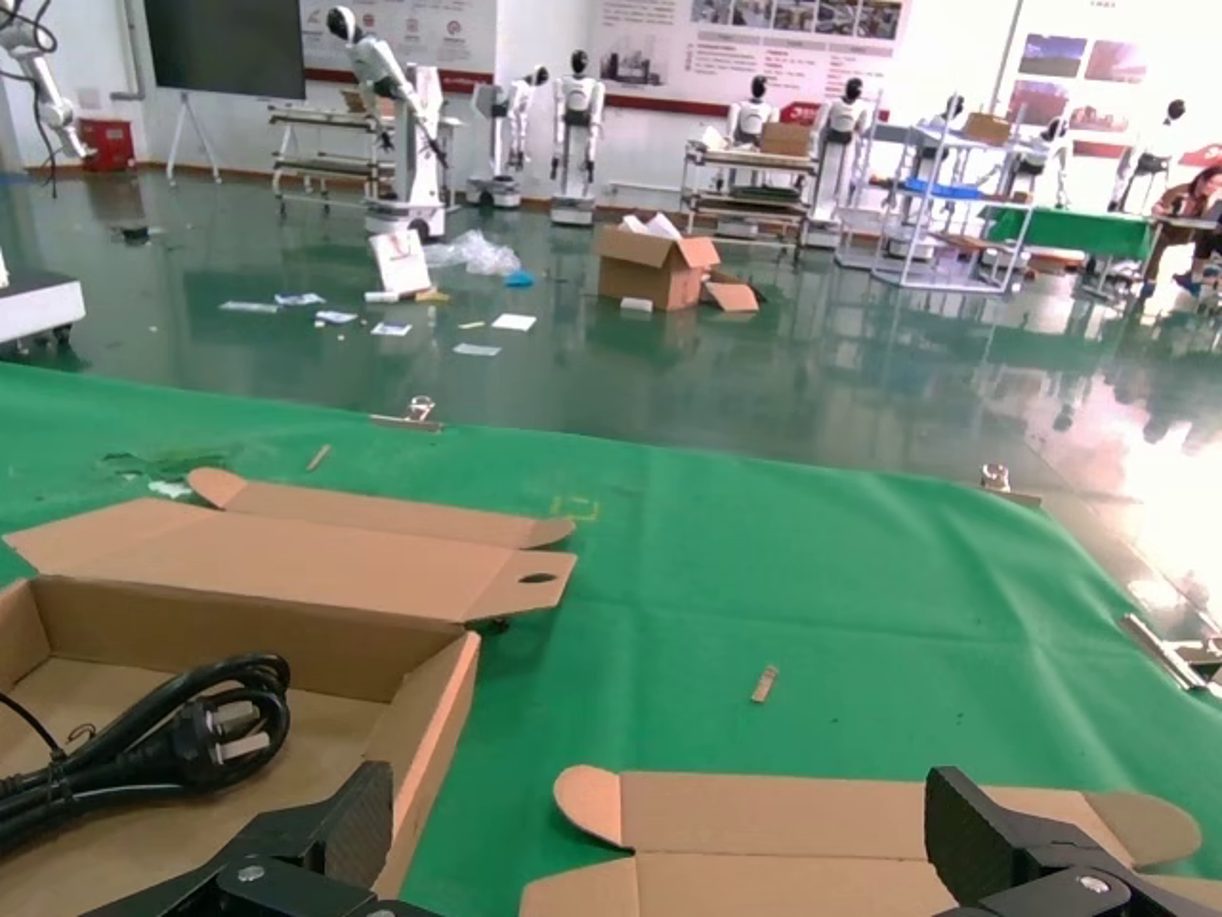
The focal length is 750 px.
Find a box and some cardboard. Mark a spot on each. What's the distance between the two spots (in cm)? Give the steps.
Box: pixel (655, 268), depth ≈ 411.1 cm
Cardboard: pixel (783, 138), depth ≈ 545.6 cm
Offset in the image plane ≈ 165.6 cm
Depth offset = 545.6 - 411.1 = 134.5 cm
Distance = √(offset in the image plane² + depth offset²) = √(165.6² + 134.5²) = 213.3 cm
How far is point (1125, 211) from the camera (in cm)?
508.8
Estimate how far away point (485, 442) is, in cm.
72.7
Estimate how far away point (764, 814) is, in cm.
35.7
